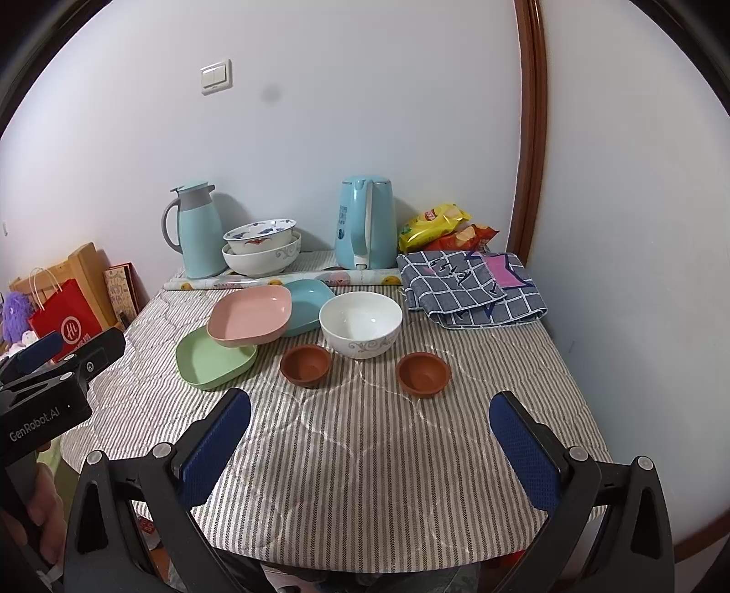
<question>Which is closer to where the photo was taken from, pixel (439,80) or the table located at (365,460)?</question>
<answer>The table located at (365,460)</answer>
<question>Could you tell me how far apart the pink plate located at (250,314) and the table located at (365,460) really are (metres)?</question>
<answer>0.310 metres</answer>
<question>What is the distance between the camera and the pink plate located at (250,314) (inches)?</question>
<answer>18.1 inches</answer>
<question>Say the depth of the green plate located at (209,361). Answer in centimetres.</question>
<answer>41.1 centimetres</answer>
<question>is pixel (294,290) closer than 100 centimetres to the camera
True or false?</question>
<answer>True</answer>
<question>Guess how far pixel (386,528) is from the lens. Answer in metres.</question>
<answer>0.226 metres</answer>
